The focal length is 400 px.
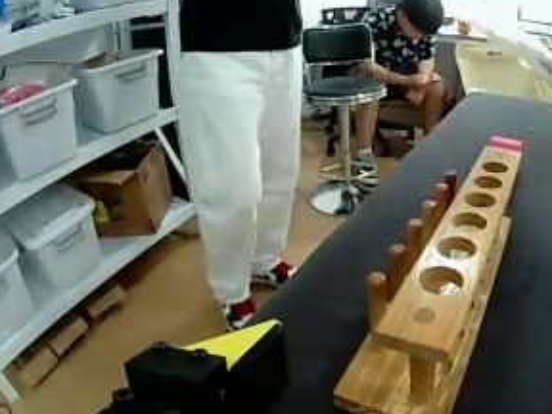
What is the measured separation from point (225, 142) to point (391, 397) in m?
0.815

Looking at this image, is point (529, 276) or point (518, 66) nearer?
point (529, 276)

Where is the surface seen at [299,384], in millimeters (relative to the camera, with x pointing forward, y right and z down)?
(246, 8, 113)

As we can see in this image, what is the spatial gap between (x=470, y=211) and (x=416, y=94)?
1813mm

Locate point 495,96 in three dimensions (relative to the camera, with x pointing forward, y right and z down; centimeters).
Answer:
(77.7, 47.7, -25.0)

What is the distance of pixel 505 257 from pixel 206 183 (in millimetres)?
805

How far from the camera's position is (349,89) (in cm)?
164.5

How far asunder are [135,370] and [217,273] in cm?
112.8

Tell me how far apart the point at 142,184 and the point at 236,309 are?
22.73 inches

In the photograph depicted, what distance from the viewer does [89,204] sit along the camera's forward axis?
1.335m

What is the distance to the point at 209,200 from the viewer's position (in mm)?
1040

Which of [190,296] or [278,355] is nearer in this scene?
[278,355]

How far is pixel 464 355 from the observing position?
0.760ft

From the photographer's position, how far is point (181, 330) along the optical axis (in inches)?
53.20

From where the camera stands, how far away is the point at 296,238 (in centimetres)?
174.1

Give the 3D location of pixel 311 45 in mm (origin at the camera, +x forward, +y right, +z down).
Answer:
(1711, 126, -716)

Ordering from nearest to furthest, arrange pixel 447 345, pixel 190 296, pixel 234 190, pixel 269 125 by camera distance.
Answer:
pixel 447 345 < pixel 234 190 < pixel 269 125 < pixel 190 296

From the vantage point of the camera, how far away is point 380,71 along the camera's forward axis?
6.001 ft

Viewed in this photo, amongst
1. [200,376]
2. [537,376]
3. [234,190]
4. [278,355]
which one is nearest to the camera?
[200,376]

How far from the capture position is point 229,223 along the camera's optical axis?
1070 millimetres

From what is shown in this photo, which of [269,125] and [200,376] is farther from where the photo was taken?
[269,125]

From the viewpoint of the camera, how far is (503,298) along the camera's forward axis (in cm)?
27.5

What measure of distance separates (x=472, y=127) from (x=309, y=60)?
125.8 centimetres
